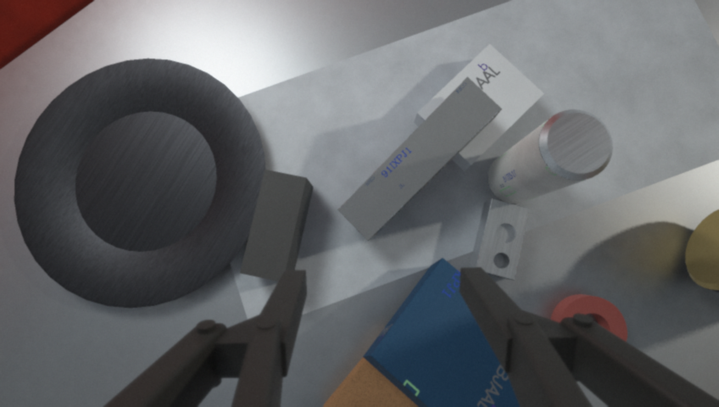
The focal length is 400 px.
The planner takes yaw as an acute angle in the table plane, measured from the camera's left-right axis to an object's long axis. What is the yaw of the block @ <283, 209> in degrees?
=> 78°
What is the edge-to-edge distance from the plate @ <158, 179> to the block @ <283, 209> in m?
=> 0.005m
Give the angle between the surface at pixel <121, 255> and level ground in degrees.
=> 17°
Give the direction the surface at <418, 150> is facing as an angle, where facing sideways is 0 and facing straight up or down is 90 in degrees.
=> 76°
